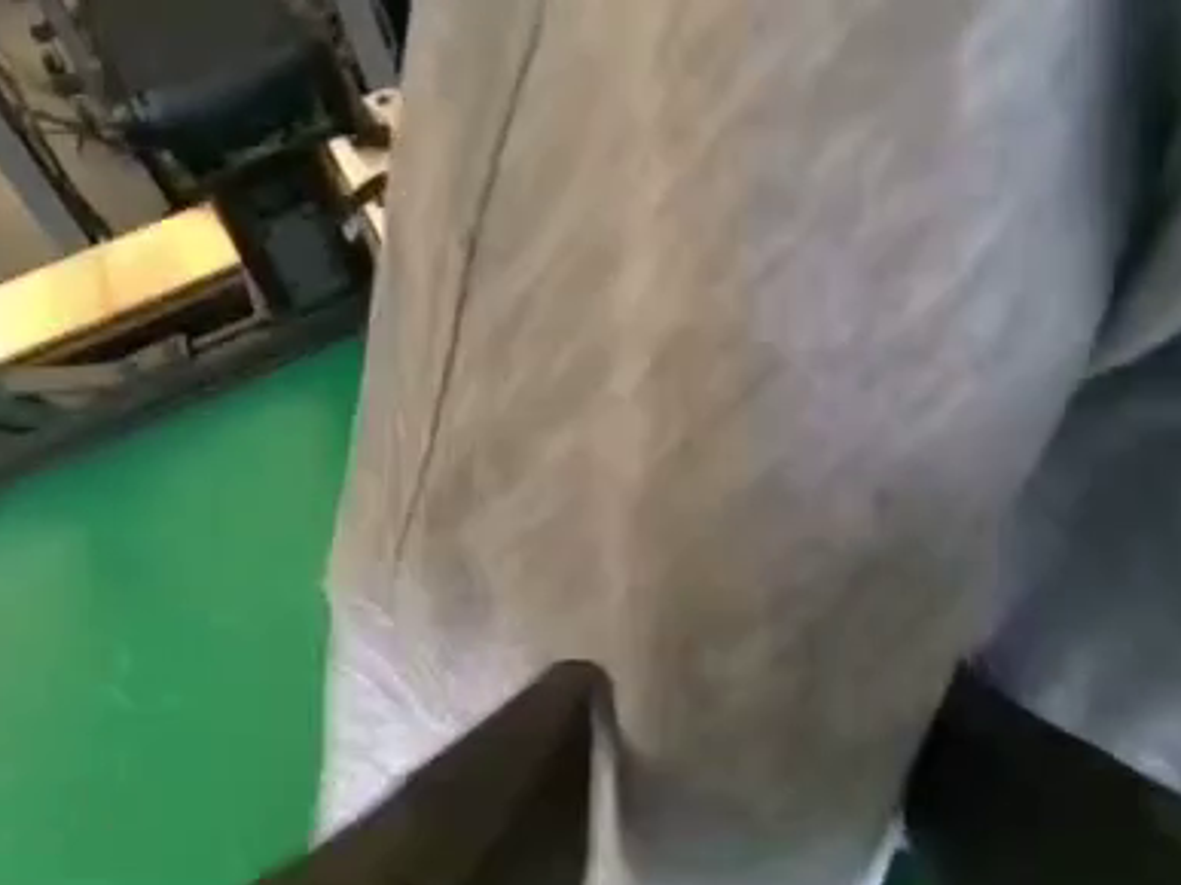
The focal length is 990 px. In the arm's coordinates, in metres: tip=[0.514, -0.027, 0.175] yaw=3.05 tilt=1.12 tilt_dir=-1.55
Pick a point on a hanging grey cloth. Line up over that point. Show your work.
Hanging grey cloth: pixel (758, 798)
Spot straight below the gripper: (739, 718)
Gap right in the picture ≈ 0.001 m
Gap up in the picture ≈ -0.009 m
Picture right, in the arm's axes = (cos(yaw), sin(yaw)) = (cos(3.05), sin(3.05)) = (-0.996, 0.091)
Picture up, in the arm's axes = (-sin(yaw), cos(yaw)) = (-0.091, -0.996)
Move = gap right · picture right + gap up · picture up = 0.001 · (-0.996, 0.091) + (-0.009) · (-0.091, -0.996) = (0.000, 0.009) m
Goal = tip + move = (0.514, -0.027) + (0.000, 0.009) = (0.514, -0.018) m
Distance to move = √(0.000² + 0.009²) = 0.009 m
Lined up already (within 0.02 m)? 0.009 < 0.02, so yes
